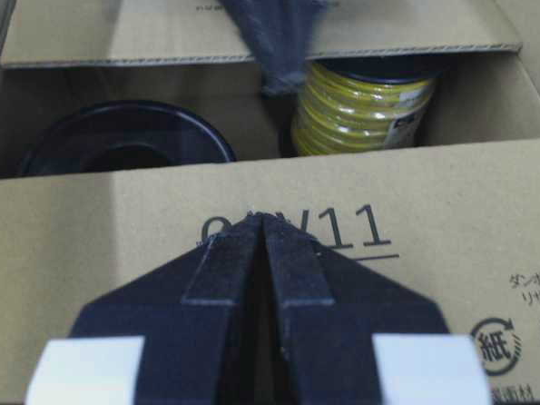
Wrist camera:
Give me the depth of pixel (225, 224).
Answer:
Roughly 0.165 meters
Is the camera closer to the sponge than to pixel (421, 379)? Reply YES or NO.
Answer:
I don't see any sponge in this image.
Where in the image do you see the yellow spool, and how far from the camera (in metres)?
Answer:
(358, 106), 0.262 meters
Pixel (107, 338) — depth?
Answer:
Roughly 0.085 meters
